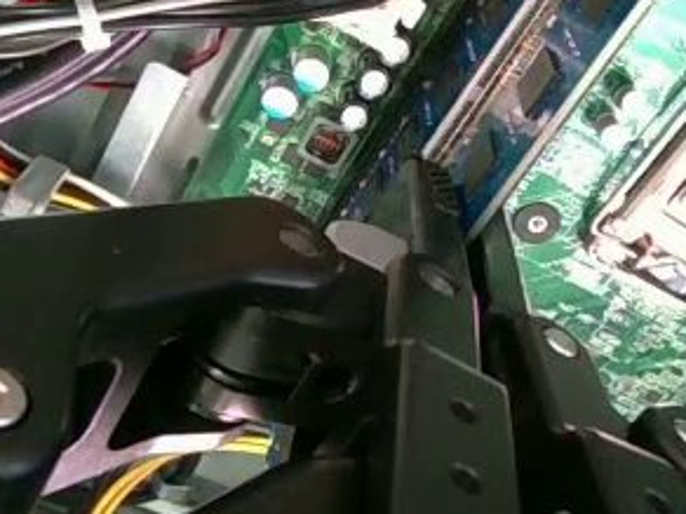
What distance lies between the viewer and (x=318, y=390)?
0.112m

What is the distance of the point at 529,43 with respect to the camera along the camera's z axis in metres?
0.172

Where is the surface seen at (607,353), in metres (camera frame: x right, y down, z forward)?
(0.074, 0.027, 0.256)

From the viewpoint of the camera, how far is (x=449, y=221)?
0.501 ft

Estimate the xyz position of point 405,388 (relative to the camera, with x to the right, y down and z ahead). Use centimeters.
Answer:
(0.6, 1.4, 9.6)

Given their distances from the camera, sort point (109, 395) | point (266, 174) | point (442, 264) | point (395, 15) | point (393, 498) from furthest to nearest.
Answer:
point (266, 174)
point (395, 15)
point (442, 264)
point (109, 395)
point (393, 498)

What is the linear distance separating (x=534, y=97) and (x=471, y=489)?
94 mm

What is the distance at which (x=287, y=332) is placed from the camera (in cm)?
11.6

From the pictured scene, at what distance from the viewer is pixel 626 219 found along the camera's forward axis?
228 millimetres

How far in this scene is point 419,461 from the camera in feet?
0.279

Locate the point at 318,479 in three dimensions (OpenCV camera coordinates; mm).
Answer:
(-2, 21, 87)

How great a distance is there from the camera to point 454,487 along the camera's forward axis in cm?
8.4

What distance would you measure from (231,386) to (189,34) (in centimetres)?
12.6

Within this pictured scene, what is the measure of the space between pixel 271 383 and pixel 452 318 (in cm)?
2.6

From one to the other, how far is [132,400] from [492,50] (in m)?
0.100

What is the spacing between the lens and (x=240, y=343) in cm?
11.4

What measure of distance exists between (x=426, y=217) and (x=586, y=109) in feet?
0.278

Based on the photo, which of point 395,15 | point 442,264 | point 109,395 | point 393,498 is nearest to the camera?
point 393,498

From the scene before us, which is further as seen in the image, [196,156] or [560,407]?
[196,156]

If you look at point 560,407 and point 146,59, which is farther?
point 146,59

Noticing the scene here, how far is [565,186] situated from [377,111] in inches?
2.06

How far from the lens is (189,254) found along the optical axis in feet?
0.348
